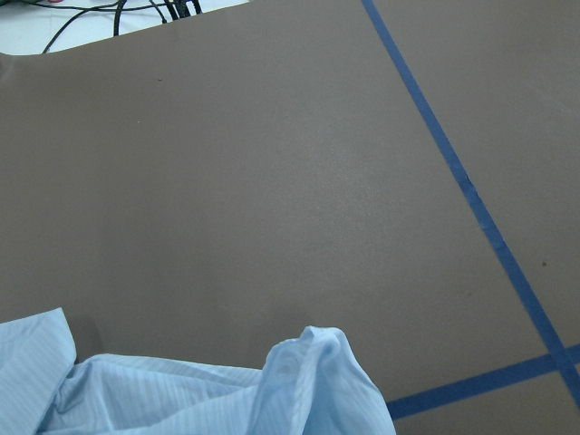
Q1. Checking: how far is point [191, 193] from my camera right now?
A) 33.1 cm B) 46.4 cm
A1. A

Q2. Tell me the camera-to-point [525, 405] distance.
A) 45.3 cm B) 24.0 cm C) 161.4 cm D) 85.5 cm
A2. B

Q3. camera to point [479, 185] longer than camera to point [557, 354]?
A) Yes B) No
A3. A

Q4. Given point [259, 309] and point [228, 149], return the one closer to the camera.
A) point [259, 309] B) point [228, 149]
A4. A

